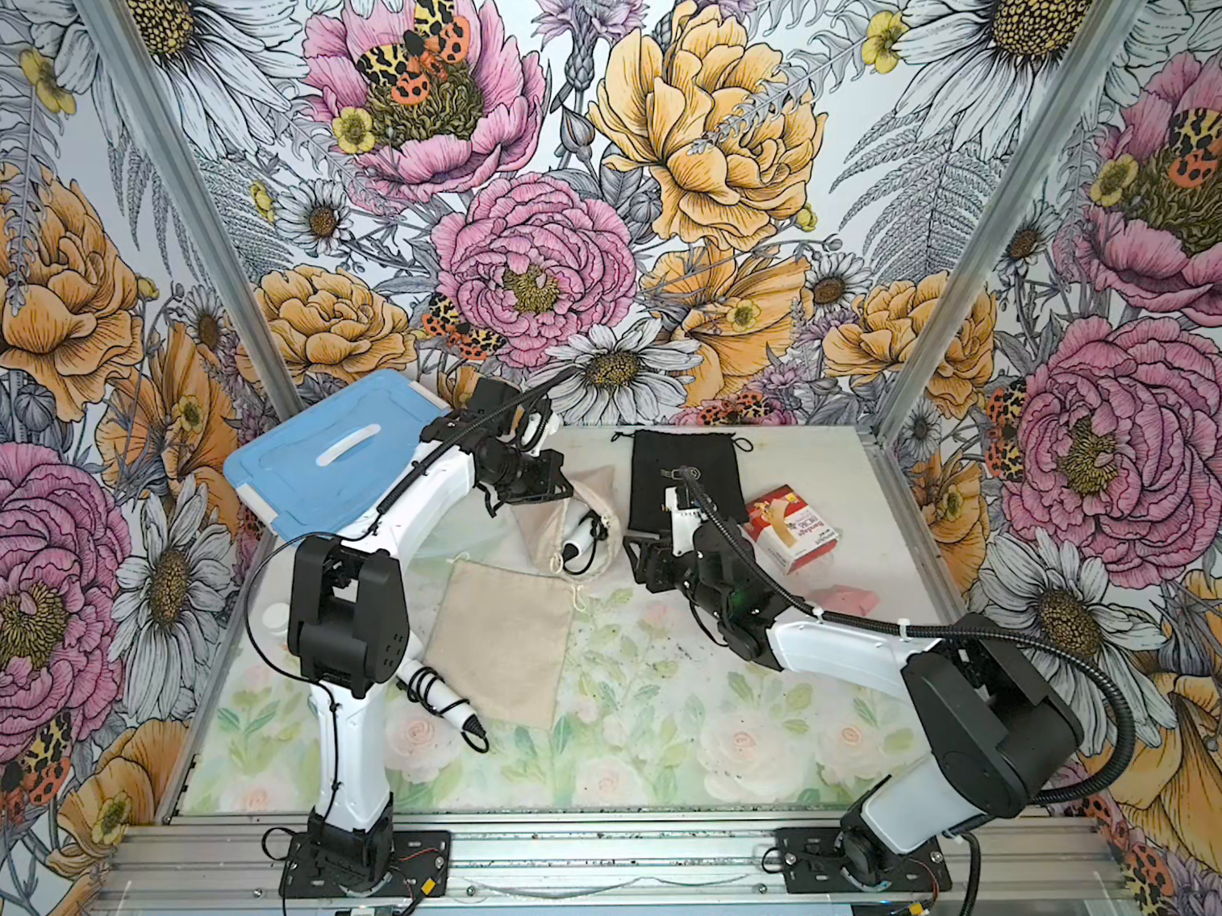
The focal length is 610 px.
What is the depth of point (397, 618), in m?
0.558
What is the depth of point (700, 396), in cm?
123.1
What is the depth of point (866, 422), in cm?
128.1
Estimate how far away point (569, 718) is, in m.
0.875
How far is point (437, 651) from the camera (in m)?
0.933
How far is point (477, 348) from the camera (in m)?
1.144
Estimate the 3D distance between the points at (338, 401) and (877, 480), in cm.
99.4
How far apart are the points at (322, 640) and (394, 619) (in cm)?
6.7
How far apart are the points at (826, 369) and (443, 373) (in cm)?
73.7
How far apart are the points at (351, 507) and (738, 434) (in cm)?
75.3
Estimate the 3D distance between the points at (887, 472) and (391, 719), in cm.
100.9
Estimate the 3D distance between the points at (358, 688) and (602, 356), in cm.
78.3
